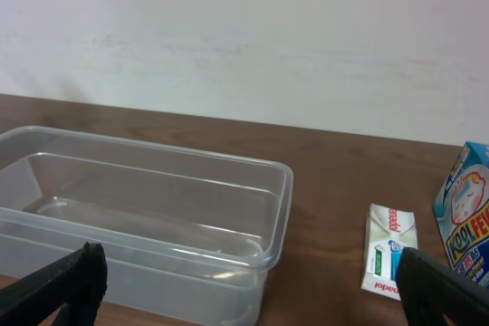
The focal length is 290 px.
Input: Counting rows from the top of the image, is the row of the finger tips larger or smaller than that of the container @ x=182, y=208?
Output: larger
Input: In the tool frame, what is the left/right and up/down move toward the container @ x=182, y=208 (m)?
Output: 0.082 m left; 0.124 m down
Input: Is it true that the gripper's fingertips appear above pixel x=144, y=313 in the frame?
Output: yes
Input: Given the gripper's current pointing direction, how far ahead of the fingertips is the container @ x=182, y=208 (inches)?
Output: 8.7 in
